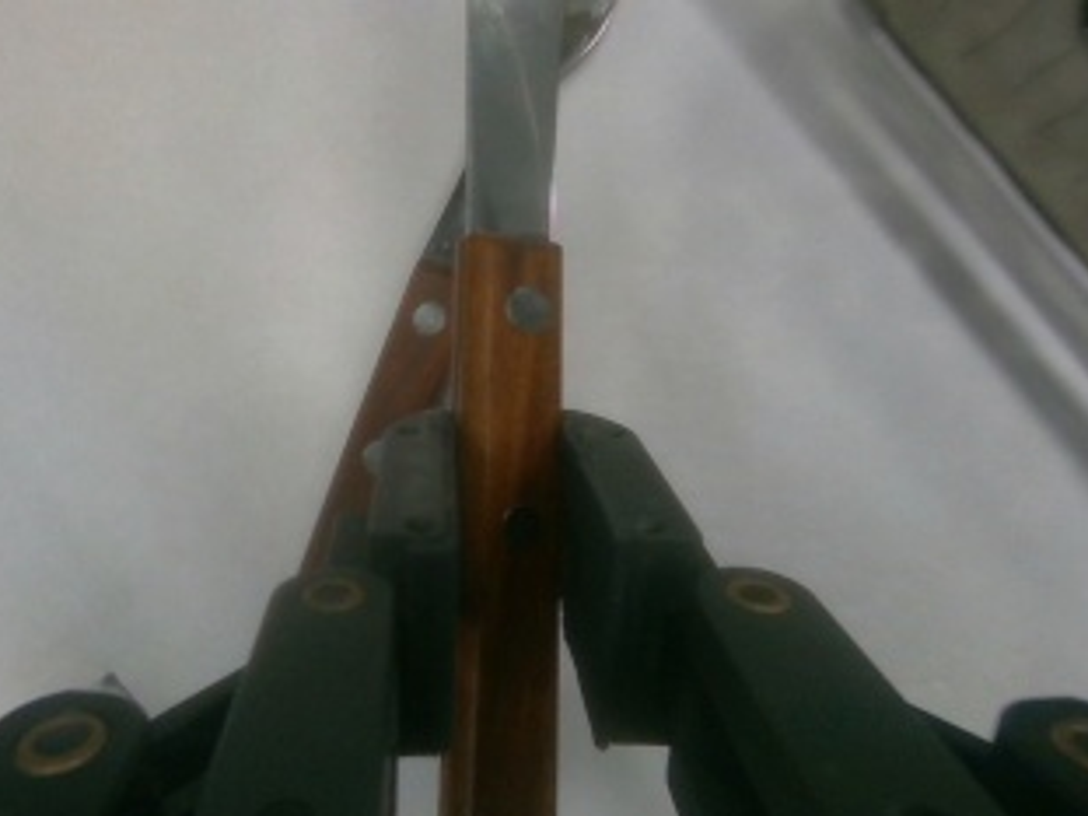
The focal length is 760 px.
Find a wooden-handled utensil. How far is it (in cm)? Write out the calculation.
Location: (509, 439)
Edge pixels: (455, 419), (560, 421)
Size in the image = √((560 - 455)² + (421 - 419)²) = 105 px
Real size ≈ 1.1 cm
Depth = focal length · real size / size in the image = 760 · 1.1 / 105 = 8.0 cm
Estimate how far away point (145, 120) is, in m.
0.16
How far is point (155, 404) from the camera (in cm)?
15.3
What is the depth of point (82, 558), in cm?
15.1
